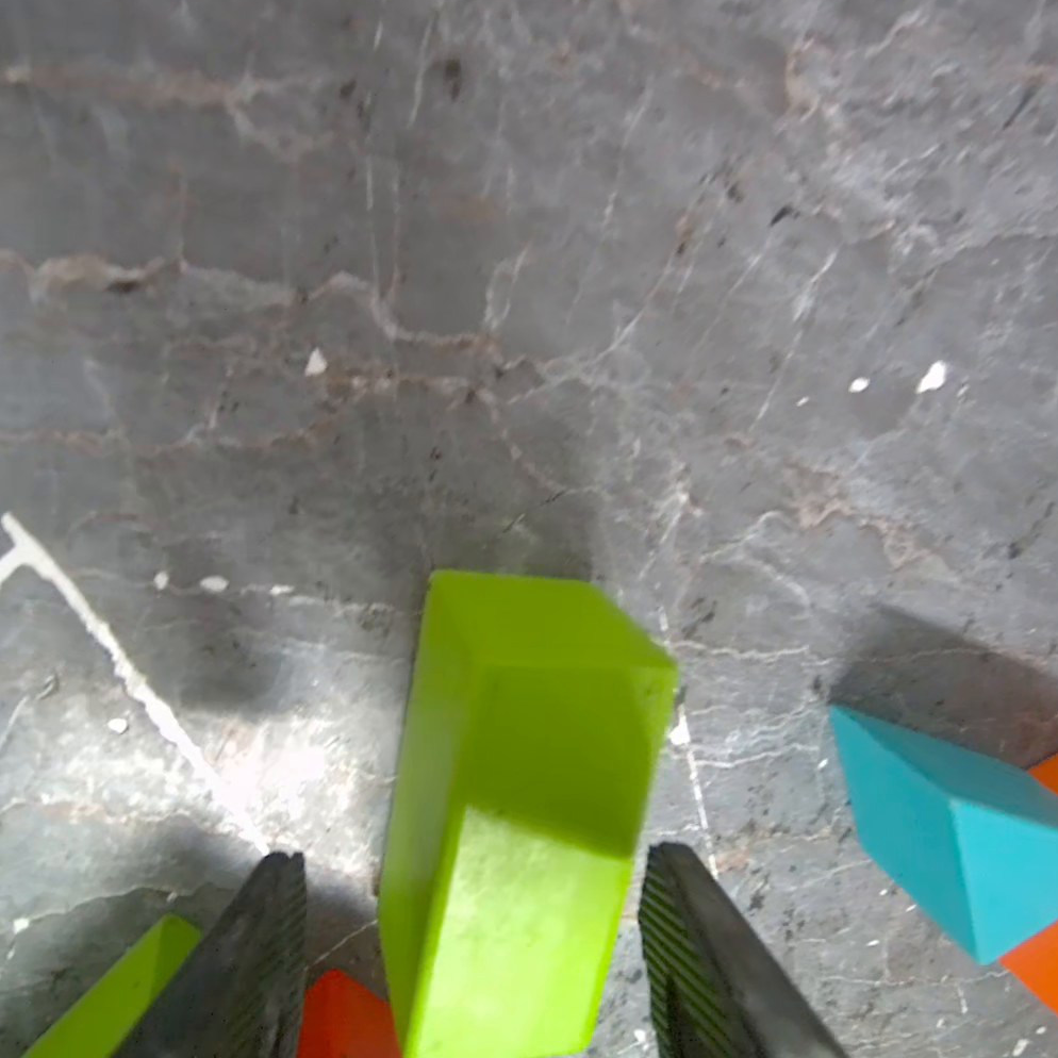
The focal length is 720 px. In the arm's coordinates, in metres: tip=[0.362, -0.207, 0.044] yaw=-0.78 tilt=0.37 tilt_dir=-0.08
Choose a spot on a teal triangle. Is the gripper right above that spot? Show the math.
Teal triangle: pixel (998, 856)
Spot straight below the gripper: (475, 906)
Offset right in the picture: about 0.093 m
Offset up in the picture: about -0.013 m, after correcting for the viewing angle (in raw pixels, the point is above the landing spot)
Picture right, in the arm's axes = (cos(yaw), sin(yaw)) = (cos(-0.78), sin(-0.78)) = (0.711, -0.703)
Picture up, in the arm's axes = (-sin(yaw), cos(yaw)) = (0.703, 0.711)
Move = offset right * picture right + offset up * picture up = 0.093 * (0.711, -0.703) + (-0.013) * (0.703, 0.711) = (0.057, -0.075) m
New position = tip + move = (0.362, -0.207) + (0.057, -0.075) = (0.419, -0.282) m
Length of the move = sqrt(0.057^2 + (-0.075)^2) = 0.094 m
Lined up (within 0.02 m)? 0.094 >= 0.02, so no
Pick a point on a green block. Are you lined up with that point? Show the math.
Green block: pixel (523, 784)
Spot straight below the gripper: (475, 906)
Offset right in the picture: about 0.006 m
Offset up in the picture: about 0.018 m
Picture right, in the arm's axes = (cos(yaw), sin(yaw)) = (cos(-0.78), sin(-0.78)) = (0.711, -0.703)
Picture up, in the arm's axes = (-sin(yaw), cos(yaw)) = (0.703, 0.711)
Move = offset right * picture right + offset up * picture up = 0.006 * (0.711, -0.703) + 0.018 * (0.703, 0.711) = (0.017, 0.009) m
New position = tip + move = (0.362, -0.207) + (0.017, 0.009) = (0.379, -0.198) m
Length of the move = sqrt(0.017^2 + 0.009^2) = 0.019 m
Lined up (within 0.02 m)? 0.019 < 0.02, so yes
